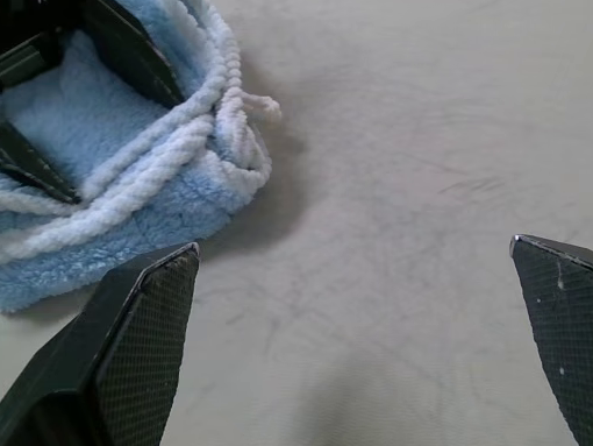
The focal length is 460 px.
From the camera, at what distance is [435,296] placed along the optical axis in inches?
5.93

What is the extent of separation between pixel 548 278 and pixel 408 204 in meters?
0.093

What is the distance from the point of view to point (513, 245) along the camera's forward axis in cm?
9.8

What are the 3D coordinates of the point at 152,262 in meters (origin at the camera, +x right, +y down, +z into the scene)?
(-0.026, 0.007, 0.084)

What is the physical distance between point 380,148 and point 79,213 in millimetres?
120

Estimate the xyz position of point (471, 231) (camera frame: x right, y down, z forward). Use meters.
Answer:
(0.065, 0.003, 0.166)

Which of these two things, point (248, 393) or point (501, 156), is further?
point (501, 156)

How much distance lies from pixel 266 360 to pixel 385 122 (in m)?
0.121

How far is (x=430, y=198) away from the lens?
0.582 feet

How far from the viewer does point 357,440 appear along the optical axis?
124 millimetres

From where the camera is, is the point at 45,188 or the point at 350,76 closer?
the point at 45,188

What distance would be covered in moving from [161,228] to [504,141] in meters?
0.147

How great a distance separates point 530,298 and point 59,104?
177 millimetres

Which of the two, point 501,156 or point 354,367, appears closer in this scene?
point 354,367

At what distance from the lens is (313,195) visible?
181 mm

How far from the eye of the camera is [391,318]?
0.147m

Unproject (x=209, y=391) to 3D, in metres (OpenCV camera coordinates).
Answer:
(-0.025, 0.050, 0.135)

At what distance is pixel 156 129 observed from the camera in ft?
0.525

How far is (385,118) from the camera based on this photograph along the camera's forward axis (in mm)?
210

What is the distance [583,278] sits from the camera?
74 millimetres
